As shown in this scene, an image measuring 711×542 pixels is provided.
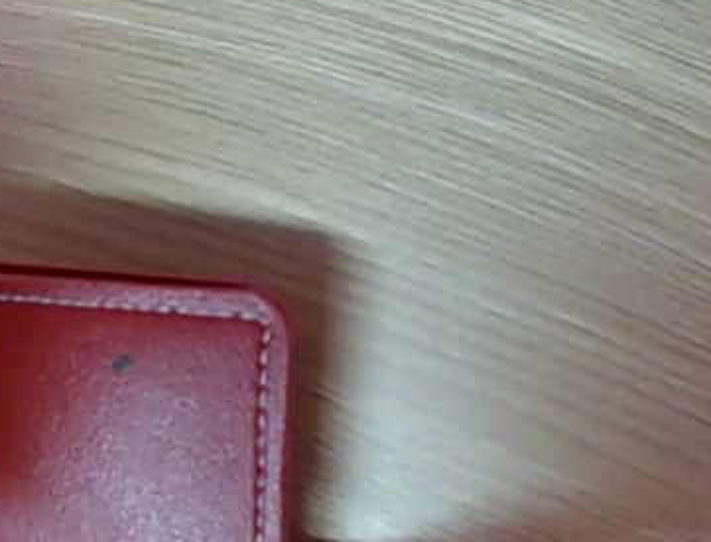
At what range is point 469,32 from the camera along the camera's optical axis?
0.11m

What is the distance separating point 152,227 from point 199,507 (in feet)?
0.14

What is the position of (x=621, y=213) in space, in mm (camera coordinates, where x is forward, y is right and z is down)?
(104, 34, -8)

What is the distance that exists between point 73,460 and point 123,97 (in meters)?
0.06

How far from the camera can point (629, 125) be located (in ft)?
0.34

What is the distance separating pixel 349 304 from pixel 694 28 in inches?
2.43

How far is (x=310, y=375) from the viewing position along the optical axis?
12.2cm

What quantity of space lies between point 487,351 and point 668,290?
26mm

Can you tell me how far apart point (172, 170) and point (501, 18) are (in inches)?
2.14

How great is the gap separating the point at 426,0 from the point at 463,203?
29mm

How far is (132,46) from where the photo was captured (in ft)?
0.41

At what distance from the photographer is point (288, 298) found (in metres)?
0.12

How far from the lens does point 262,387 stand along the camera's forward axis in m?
0.11

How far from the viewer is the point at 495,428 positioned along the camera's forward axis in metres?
0.11

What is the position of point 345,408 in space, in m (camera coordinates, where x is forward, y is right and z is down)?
(0.121, -0.001, 0.020)

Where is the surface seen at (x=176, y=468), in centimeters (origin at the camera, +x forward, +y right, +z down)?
(11.6, -2.6, 2.8)

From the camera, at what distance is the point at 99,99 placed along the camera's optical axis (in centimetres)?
13.0

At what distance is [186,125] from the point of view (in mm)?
125
